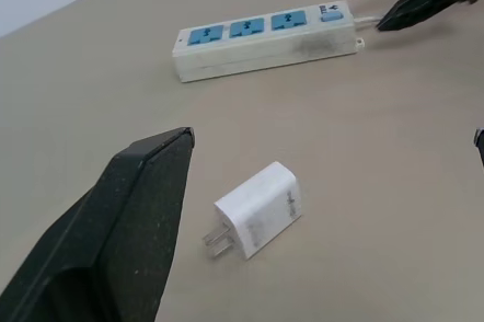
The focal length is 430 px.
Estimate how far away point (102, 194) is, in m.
0.068
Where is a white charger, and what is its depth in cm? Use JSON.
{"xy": [264, 205], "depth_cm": 23.4}
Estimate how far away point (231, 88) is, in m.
0.383
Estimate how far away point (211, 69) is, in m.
0.397
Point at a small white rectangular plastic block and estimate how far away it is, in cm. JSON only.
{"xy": [312, 32], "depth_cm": 38.4}
